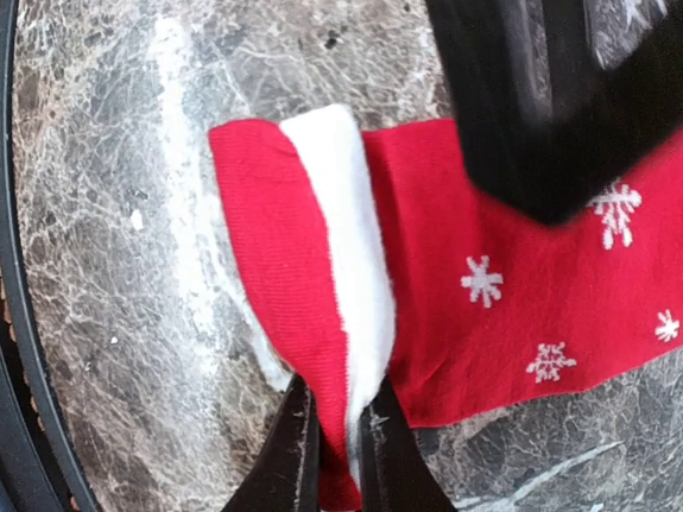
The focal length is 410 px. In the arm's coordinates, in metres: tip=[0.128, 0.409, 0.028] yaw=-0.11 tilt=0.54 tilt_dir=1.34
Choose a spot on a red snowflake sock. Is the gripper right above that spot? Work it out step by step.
Red snowflake sock: pixel (524, 298)
Spot straight below the gripper: (339, 373)
Offset right in the picture ≈ 0.046 m
Offset up in the picture ≈ 0.012 m
Picture right, in the arm's axes = (cos(yaw), sin(yaw)) = (cos(-0.11), sin(-0.11)) = (0.994, -0.110)
Picture up, in the arm's axes = (-sin(yaw), cos(yaw)) = (0.110, 0.994)
Move = offset right * picture right + offset up * picture up = 0.046 * (0.994, -0.110) + 0.012 * (0.110, 0.994) = (0.047, 0.007) m
Goal = tip + move = (0.128, 0.409) + (0.047, 0.007) = (0.175, 0.416) m
Distance to move = sqrt(0.047^2 + 0.007^2) = 0.048 m
Lined up (within 0.02 m)? 0.048 >= 0.02, so no
